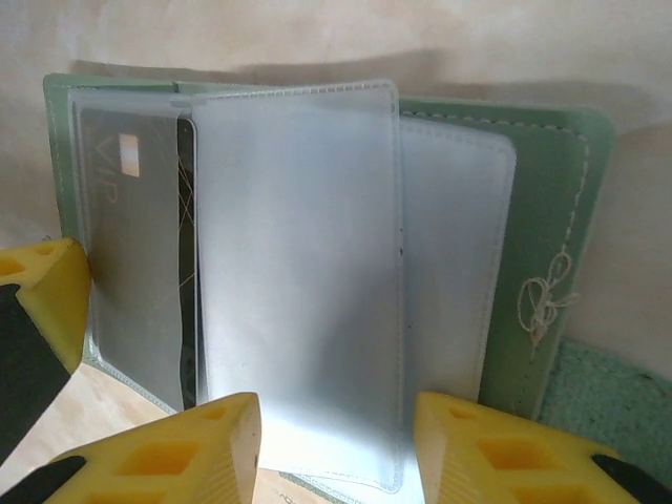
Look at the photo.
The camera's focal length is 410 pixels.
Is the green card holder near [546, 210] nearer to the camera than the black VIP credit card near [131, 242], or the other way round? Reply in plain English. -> Closer: the green card holder
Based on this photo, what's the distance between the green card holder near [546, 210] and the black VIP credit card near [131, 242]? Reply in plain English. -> Just about 0.110 m.
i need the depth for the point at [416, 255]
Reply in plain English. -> 0.085 m, roughly.
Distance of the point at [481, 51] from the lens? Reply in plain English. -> That's 0.078 m.
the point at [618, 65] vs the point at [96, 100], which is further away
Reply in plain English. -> the point at [96, 100]
